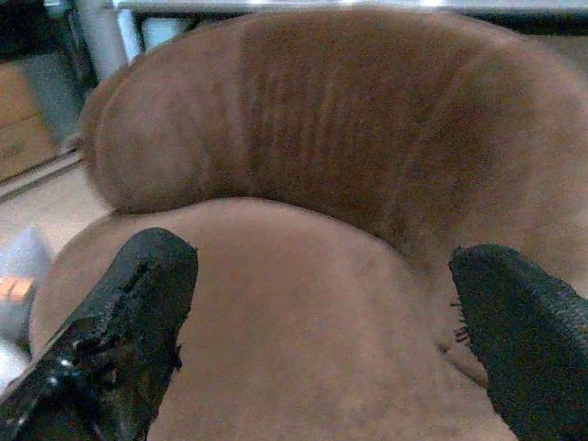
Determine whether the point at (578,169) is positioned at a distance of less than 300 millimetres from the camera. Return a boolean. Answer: False
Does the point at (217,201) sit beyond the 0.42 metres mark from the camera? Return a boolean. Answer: True
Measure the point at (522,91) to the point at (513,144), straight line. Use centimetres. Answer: Approximately 7.9 centimetres.
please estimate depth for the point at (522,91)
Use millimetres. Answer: Approximately 464 millimetres.
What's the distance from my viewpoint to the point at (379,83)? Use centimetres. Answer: Approximately 61.8 centimetres.
